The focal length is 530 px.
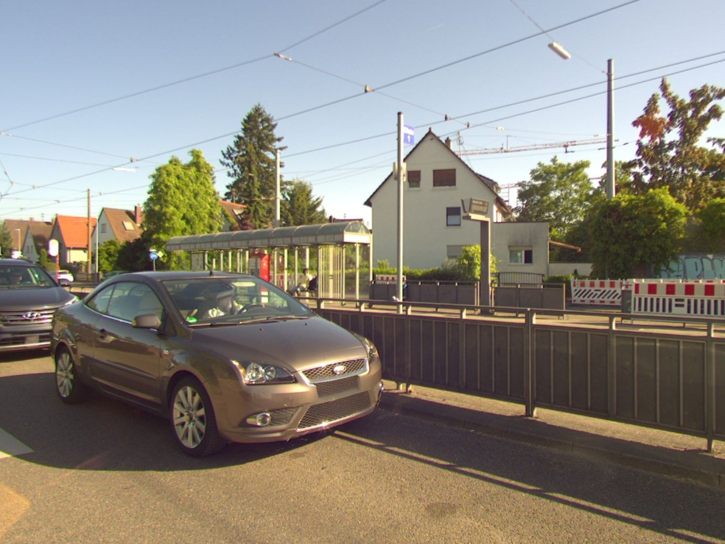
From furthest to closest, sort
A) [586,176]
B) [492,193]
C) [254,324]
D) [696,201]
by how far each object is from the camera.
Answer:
[586,176]
[492,193]
[696,201]
[254,324]

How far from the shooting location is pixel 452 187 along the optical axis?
3883 cm

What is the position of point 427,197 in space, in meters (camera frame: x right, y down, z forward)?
(4.83, -5.35, 39.40)

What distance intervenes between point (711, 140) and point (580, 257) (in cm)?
1798

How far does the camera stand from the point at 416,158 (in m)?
39.6

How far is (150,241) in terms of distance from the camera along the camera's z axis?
162 feet

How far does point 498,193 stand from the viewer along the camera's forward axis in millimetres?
45981

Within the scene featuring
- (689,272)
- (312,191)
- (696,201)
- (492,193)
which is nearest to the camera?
(689,272)

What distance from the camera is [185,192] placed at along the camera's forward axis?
50.4 meters

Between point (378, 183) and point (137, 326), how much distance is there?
36.6 m

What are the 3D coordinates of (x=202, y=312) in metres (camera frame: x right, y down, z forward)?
(-1.78, 0.44, 6.05)

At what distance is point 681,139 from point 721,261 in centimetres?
822

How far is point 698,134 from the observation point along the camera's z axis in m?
25.1

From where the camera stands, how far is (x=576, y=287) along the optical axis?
70.2 ft

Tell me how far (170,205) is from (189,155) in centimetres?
675

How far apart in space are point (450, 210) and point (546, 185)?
81.0ft

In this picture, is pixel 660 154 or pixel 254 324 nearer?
pixel 254 324

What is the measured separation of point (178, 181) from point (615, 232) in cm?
4133

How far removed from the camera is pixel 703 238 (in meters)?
20.7

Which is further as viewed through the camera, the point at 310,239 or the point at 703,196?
the point at 703,196

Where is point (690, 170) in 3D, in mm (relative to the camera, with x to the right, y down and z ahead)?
(15533, -4687, 24492)

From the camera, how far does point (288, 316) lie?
5.22 metres

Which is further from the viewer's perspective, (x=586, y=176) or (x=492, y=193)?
(x=586, y=176)
